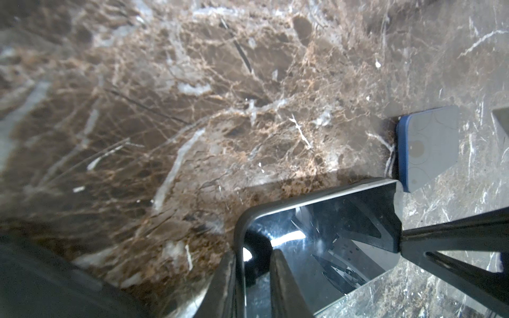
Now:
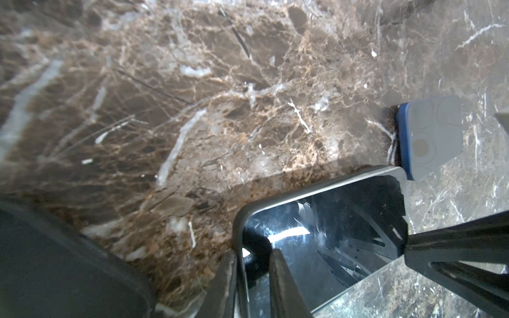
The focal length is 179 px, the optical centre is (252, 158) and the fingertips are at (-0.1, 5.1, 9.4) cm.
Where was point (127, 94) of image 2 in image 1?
[122, 116]
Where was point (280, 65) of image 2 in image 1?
[283, 80]
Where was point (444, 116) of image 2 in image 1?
[442, 126]
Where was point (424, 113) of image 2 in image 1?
[423, 124]
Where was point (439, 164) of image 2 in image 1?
[434, 175]
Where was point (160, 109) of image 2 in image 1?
[156, 130]
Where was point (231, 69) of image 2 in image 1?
[232, 86]
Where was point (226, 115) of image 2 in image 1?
[225, 134]
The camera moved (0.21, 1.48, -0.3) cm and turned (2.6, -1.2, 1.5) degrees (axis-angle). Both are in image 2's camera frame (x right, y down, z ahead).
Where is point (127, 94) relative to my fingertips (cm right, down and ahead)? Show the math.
In image 1: (122, 116)
Lens distortion: small
With the camera's turn undone = (122, 116) rotated by (-2.6, 1.2, -1.5) degrees = (128, 128)
Parallax in y = 128 − 94 = 34 px
Pixels from centre = 128 − 158 = -30 px
Depth = (focal length × move down − pixels from centre × move ahead) ÷ parallax = (179 × 1.48 − (-30) × (-0.3)) ÷ 34 = (264.92 − 9) ÷ 34 = 255.92 ÷ 34 = 7.5 cm
Right of the camera = (x − centre x) × depth ÷ focal length = (127 − 252) × 7.5 ÷ 179 = -5.2 cm
Down from the camera = (y − centre y) × depth ÷ focal length = (94 − 158) × 7.5 ÷ 179 = -2.7 cm
From the fingertips = (right, down, depth) − fingertips = (-5.2, -2.7, 7.5) − (-0.1, 5.1, 9.4) = (-5.1, -7.8, -1.9) cm
If I closed now, would that point be between the fingertips? no
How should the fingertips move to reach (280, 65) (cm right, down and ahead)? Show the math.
In image 1: (283, 80)
Lens distortion: small
With the camera's turn undone = (283, 80) rotated by (-2.6, 1.2, -1.5) degrees = (284, 88)
Parallax in y = 88 − 65 = 23 px
Pixels from centre = 88 − 158 = -70 px
Depth = (focal length × move down − pixels from centre × move ahead) ÷ parallax = (179 × 1.48 − (-70) × (-0.3)) ÷ 23 = (264.92 − 21) ÷ 23 = 243.92 ÷ 23 = 10.6 cm
Right of the camera ≈ 1.7 cm
Down from the camera ≈ -5.2 cm
From the fingertips = (right, down, depth) − fingertips = (1.7, -5.2, 10.6) − (-0.1, 5.1, 9.4) = (1.8, -10.3, 1.2) cm
If I closed now, would that point be between the fingertips? no
